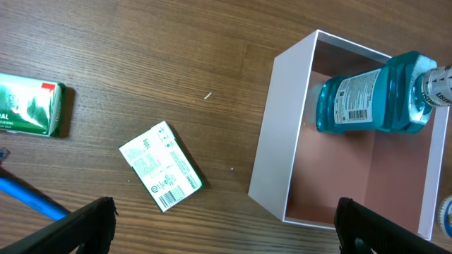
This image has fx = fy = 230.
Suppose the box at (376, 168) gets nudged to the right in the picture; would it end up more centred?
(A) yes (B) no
(B)

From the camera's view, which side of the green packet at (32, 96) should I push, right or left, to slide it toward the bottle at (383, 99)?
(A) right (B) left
(B)

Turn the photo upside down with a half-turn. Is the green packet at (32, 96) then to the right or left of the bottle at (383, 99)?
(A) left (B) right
(B)

